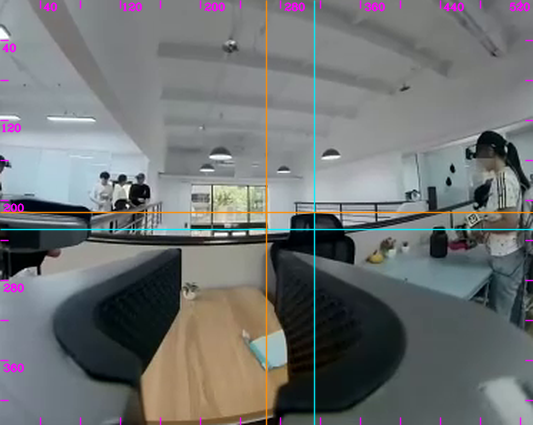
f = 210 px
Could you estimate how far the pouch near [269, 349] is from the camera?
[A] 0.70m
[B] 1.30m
[A]
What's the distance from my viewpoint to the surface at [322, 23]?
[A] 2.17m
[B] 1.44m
[A]
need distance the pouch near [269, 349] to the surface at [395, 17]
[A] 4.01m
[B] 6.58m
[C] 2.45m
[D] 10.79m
[A]
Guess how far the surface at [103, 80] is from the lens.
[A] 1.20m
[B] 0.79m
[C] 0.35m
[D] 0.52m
[A]
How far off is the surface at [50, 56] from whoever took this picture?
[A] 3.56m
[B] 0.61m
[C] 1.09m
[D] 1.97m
[D]
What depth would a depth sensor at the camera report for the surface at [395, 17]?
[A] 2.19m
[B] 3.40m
[A]
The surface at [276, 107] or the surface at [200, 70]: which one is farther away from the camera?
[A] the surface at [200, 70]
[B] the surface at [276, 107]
[B]
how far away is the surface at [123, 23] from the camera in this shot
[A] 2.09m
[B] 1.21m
[B]
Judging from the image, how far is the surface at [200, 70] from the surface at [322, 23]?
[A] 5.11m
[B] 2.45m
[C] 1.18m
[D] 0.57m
[B]
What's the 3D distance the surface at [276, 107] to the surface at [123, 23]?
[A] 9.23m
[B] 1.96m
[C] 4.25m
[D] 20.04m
[C]
